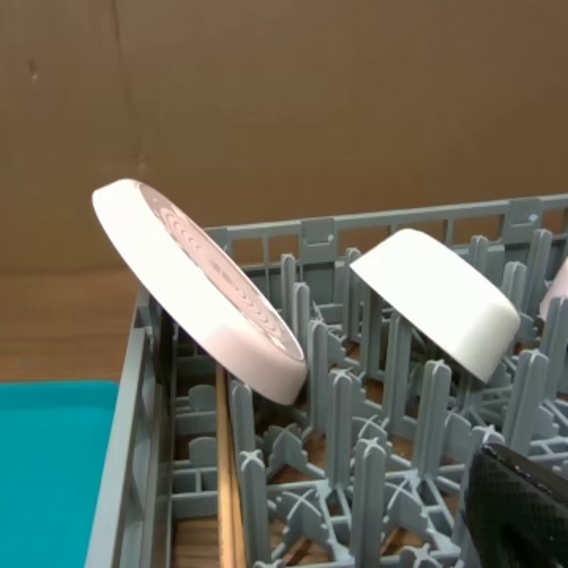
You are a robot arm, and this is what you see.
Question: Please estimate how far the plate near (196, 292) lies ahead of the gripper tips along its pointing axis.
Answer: 152 millimetres

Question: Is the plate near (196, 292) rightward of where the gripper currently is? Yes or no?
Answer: No

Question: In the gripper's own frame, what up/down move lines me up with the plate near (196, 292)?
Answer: 37 millimetres down

